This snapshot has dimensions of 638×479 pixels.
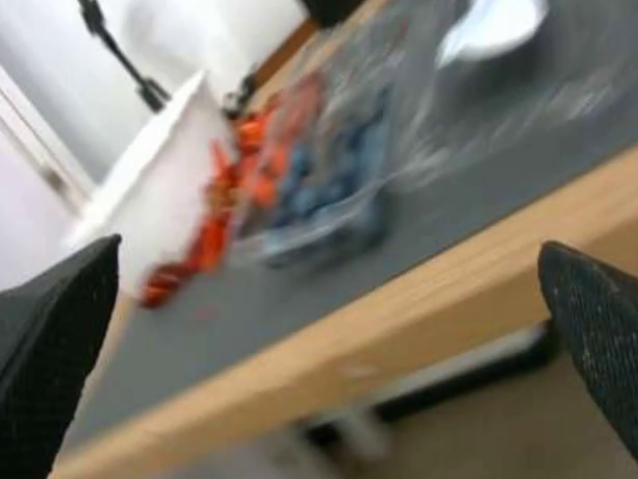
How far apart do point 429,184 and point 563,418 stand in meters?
0.918

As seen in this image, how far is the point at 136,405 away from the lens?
1.342ft

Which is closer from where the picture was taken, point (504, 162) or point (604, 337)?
point (604, 337)

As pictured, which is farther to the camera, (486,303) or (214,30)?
(214,30)

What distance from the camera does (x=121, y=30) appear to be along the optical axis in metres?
0.992

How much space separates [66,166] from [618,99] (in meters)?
1.027

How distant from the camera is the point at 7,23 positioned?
1.029 metres

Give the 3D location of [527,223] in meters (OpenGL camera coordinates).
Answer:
(0.081, 0.005, -0.202)

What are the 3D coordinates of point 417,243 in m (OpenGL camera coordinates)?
(0.047, -0.002, -0.247)

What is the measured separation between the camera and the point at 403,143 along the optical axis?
0.318 m

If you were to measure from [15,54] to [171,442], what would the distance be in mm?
990

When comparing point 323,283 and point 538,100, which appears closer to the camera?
point 538,100

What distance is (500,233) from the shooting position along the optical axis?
20.9cm

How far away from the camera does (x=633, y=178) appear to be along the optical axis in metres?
0.177

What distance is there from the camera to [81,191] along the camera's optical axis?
102.3 cm

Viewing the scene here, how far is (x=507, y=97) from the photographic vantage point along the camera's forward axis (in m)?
0.263

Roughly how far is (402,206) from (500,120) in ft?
0.192
